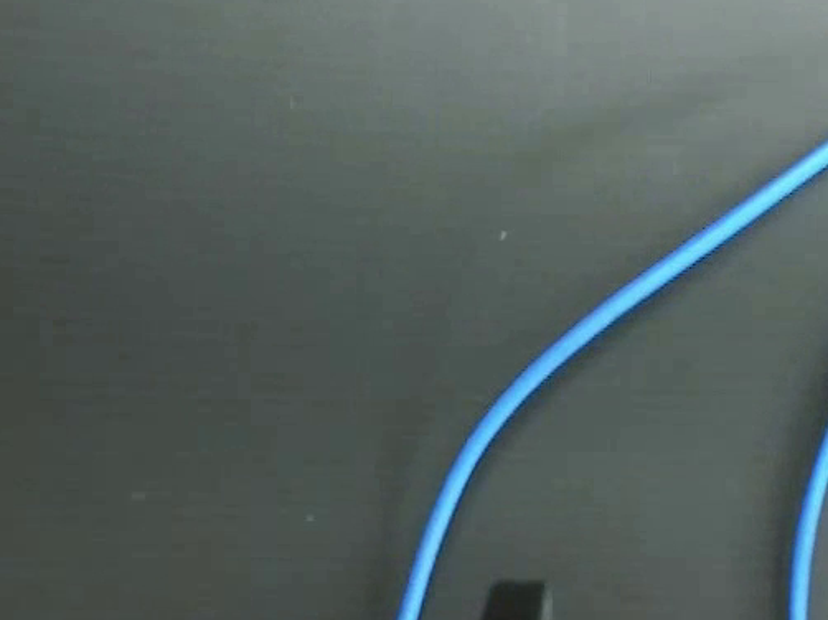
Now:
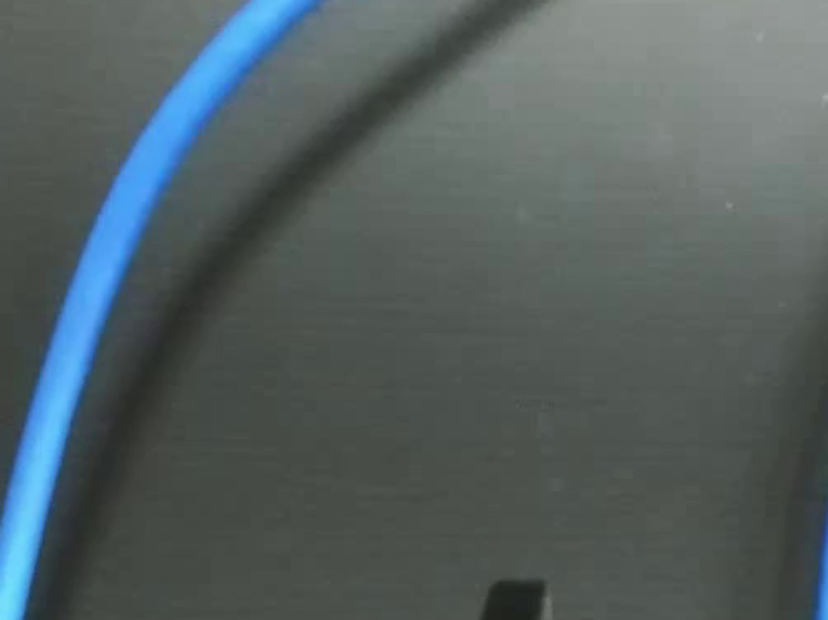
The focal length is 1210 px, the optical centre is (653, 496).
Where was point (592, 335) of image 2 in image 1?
[677, 467]
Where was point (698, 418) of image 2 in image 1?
[730, 503]
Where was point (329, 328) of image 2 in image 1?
[548, 471]
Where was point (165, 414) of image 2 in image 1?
[470, 514]
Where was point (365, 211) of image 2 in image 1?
[564, 415]
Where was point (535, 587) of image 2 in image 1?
on the gripper
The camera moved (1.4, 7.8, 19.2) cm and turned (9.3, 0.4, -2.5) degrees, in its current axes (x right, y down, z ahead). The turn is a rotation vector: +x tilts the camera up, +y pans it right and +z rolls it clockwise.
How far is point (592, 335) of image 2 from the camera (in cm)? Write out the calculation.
Match in image 1: (677, 467)
Lens distortion: small
Without the rotation = (677, 467) rotated by (-9.3, -0.4, 2.5) degrees = (666, 665)
Shift in y = 665 - 335 = 330 px
Pixels from centre = 665 - 496 = 169 px
Depth = (focal length × move down - pixels from centre × move ahead) / shift = (1210 × 7.8 - 169 × 19.2) / 330 = (9438 - 3244.8) / 330 = 6193.2 / 330 = 18.8 cm
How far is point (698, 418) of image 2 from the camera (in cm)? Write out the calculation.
Match in image 1: (730, 503)
Lens distortion: small
Without the rotation = (730, 503) rotated by (-9.3, -0.4, 2.5) degrees = (718, 704)
Shift in y = 704 - 418 = 286 px
Pixels from centre = 704 - 496 = 208 px
Depth = (focal length × move down - pixels from centre × move ahead) / shift = (1210 × 7.8 - 208 × 19.2) / 286 = (9438 - 3993.6) / 286 = 5444.4 / 286 = 19.0 cm
